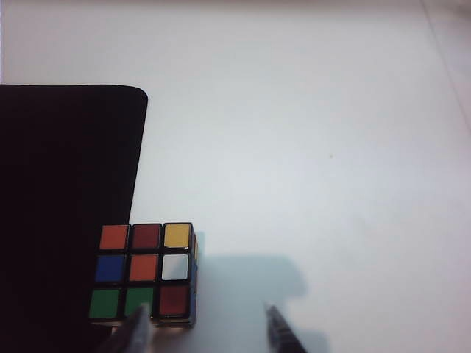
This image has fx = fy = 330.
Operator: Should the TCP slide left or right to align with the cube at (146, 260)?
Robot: Left
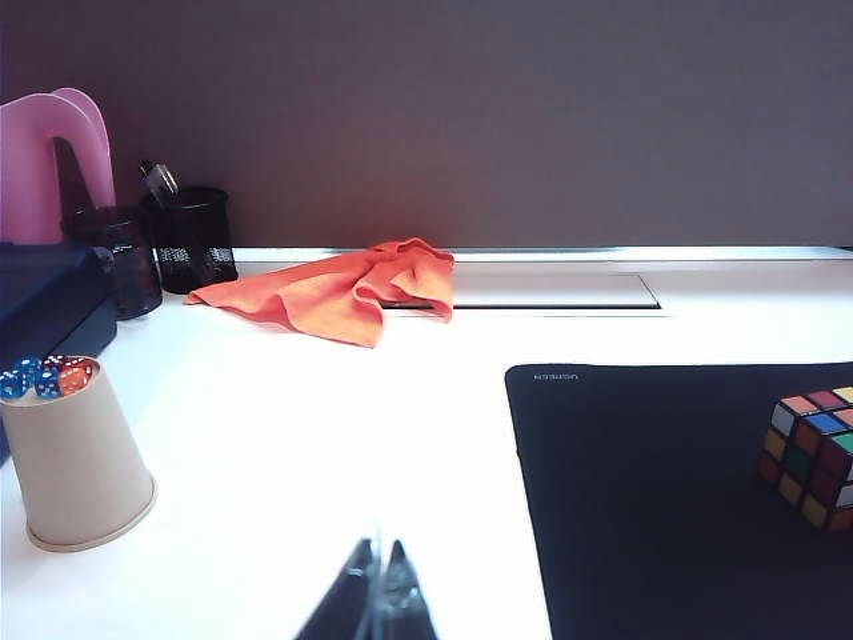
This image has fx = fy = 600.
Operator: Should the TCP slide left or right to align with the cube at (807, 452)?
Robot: Right
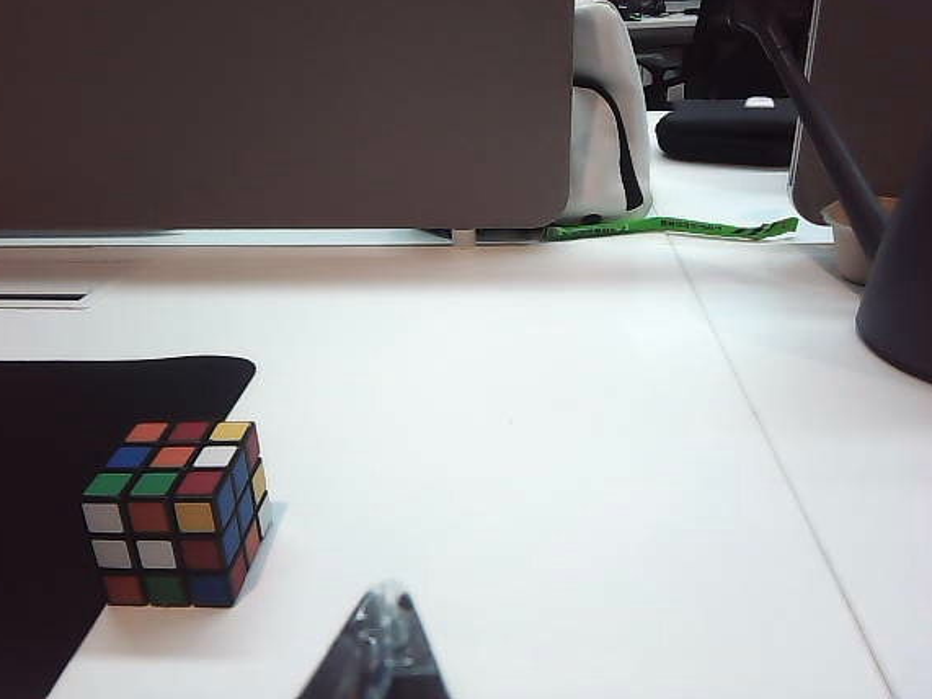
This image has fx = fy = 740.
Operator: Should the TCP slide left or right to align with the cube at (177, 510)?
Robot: Left
